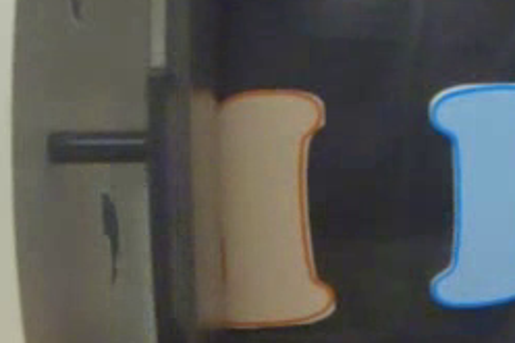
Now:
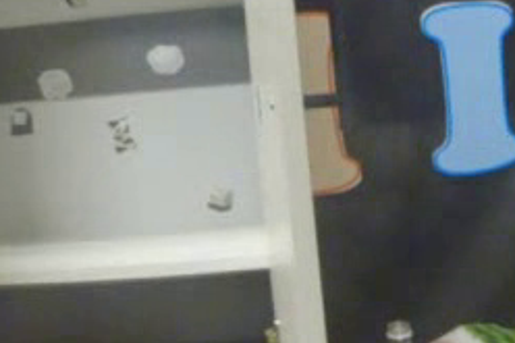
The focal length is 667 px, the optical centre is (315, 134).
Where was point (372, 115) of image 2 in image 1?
[358, 227]
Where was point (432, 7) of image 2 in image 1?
[449, 88]
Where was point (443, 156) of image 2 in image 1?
[445, 284]
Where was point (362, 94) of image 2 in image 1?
[345, 200]
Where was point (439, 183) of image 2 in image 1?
[437, 319]
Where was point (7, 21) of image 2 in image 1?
out of view
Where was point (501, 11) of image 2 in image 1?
out of view
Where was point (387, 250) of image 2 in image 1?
out of view
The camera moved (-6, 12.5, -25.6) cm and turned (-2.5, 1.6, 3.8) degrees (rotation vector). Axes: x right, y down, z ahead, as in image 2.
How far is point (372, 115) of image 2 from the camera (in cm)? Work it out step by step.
Match in image 1: (358, 227)
Lens distortion: too large to triangulate
Depth by eye ≈ 106.3 cm
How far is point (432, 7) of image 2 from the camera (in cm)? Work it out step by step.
Match in image 1: (449, 88)
Lens distortion: too large to triangulate
Depth by eye ≈ 106.3 cm
